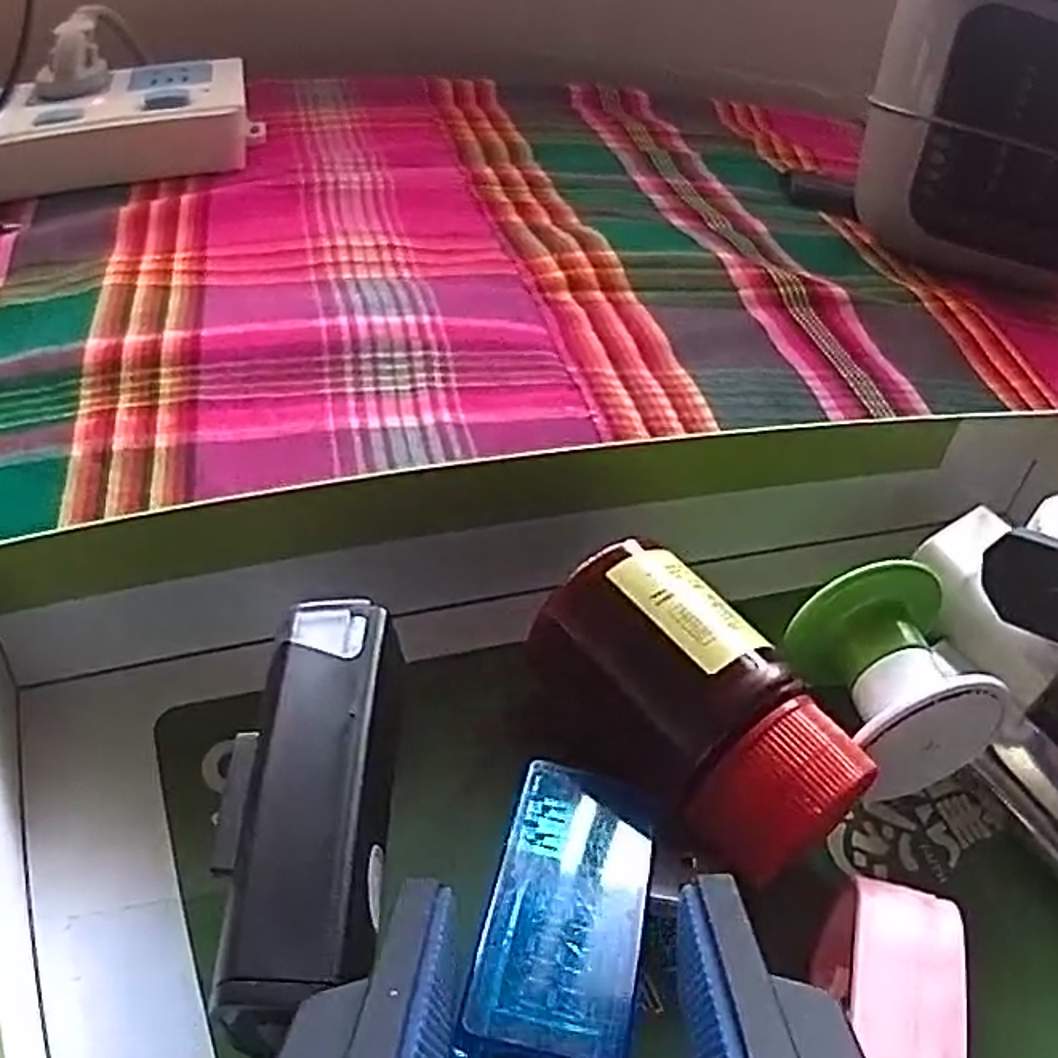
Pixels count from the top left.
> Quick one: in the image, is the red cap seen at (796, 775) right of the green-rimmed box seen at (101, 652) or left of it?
right
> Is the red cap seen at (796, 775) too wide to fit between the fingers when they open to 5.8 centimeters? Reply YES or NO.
NO
